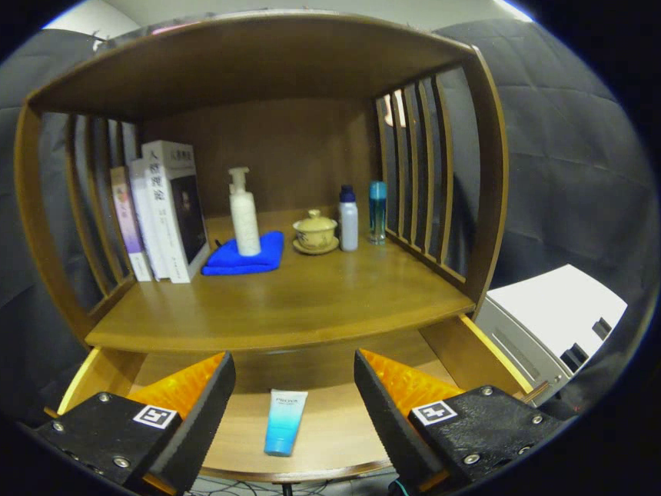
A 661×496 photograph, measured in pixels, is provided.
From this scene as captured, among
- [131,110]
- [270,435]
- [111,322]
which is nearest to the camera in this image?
[270,435]

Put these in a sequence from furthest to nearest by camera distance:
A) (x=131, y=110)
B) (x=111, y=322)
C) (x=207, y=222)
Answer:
(x=207, y=222), (x=131, y=110), (x=111, y=322)

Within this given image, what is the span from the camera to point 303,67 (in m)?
0.275

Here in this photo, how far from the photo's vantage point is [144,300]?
0.300 m

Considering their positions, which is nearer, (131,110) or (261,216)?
(131,110)

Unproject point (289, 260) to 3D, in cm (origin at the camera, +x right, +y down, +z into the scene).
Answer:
(-7.4, 2.6, 45.3)

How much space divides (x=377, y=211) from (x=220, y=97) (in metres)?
0.400

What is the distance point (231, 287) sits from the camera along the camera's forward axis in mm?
356

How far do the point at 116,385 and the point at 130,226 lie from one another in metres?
0.295

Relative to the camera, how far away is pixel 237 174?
39.7cm

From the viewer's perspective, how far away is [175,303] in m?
0.303

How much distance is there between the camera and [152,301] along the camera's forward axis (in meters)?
0.299

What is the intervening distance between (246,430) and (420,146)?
55.2 centimetres

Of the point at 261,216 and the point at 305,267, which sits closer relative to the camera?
the point at 305,267

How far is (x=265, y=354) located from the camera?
0.332 meters

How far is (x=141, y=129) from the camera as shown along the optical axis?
14.42 inches

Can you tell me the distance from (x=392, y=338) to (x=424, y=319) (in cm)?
11.6

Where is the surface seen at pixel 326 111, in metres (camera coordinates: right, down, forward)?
(0.003, -0.341, 0.474)

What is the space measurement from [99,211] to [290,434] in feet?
1.444

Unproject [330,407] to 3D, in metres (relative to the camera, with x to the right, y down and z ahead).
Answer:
(0.010, 0.225, 0.254)

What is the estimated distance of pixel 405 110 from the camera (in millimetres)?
368

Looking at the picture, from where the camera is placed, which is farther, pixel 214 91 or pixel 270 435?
pixel 214 91

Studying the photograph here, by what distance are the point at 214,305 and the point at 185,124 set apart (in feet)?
1.412
